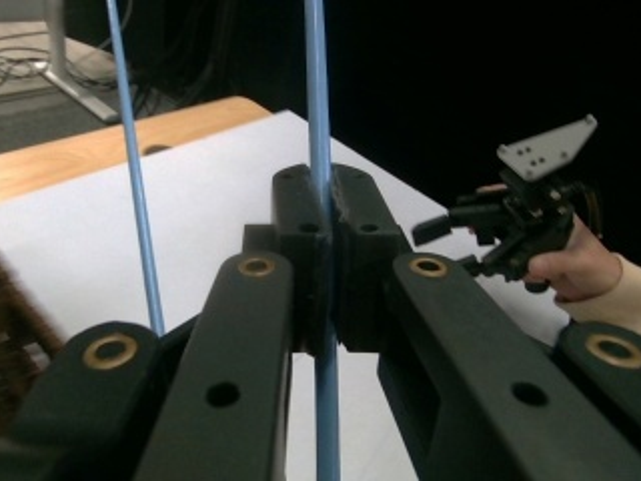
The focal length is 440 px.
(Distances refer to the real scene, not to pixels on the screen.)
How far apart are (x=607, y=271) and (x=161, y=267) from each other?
0.414 meters

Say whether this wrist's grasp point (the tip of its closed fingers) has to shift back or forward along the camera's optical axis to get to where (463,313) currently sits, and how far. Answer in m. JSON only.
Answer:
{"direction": "back", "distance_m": 0.042}

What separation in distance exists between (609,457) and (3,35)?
8.304 ft

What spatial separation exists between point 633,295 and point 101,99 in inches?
74.31

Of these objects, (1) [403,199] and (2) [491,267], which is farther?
(1) [403,199]

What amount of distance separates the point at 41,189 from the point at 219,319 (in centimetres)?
44.2

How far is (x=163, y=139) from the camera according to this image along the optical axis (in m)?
0.580

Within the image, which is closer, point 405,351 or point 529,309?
point 405,351

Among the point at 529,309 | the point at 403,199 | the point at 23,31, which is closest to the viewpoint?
the point at 529,309

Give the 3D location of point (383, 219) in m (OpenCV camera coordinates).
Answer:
(0.012, -0.004, 0.087)

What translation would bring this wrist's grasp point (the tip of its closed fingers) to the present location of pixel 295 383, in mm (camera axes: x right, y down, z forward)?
(-17, 120, 241)

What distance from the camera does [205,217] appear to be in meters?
0.460

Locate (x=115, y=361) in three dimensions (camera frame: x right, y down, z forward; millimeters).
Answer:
(-27, 16, 56)

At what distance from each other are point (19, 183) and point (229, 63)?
1.229 m

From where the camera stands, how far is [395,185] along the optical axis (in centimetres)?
65.2

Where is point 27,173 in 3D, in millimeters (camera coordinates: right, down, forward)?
(-316, -72, 444)

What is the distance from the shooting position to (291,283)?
71mm

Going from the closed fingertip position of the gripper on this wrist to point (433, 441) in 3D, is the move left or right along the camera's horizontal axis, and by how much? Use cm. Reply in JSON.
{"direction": "right", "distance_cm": 1.9}

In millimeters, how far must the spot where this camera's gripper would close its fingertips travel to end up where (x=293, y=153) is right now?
535

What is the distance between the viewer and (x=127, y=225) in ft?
1.357

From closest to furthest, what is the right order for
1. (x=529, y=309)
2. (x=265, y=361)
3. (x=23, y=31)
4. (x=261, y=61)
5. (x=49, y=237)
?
(x=265, y=361)
(x=49, y=237)
(x=529, y=309)
(x=261, y=61)
(x=23, y=31)

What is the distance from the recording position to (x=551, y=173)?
38.7 cm

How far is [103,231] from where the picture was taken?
1.304ft

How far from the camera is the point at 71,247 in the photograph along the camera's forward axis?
1.216 feet

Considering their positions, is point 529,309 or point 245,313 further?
point 529,309

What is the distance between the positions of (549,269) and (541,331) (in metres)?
0.138

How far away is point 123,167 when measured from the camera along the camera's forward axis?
18.82 inches
